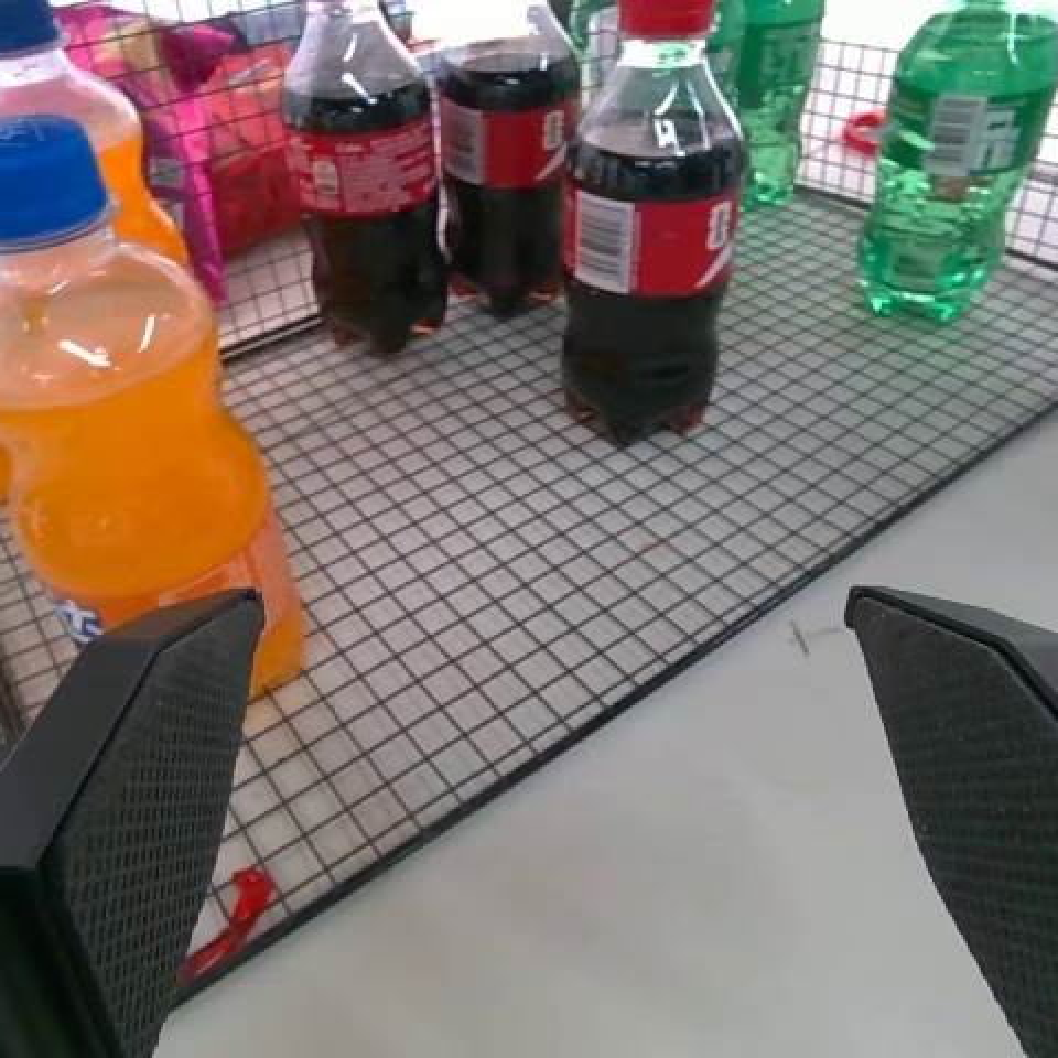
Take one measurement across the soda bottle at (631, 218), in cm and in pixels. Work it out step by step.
Actual span ~ 5.6 cm
Opposite edges: (566, 210), (734, 231)
Apparent span = sqrt((734 - 566)**2 + (231 - 210)**2) = 169 px
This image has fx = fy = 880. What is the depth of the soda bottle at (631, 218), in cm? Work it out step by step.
Depth = focal length * actual span / apparent span = 880 * 5.6 / 169 = 29.2 cm
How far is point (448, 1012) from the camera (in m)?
0.193
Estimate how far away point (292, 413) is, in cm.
37.1
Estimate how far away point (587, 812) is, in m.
0.227
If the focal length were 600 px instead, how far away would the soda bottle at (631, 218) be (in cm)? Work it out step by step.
Depth = focal length * actual span / apparent span = 600 * 5.6 / 169 = 19.9 cm
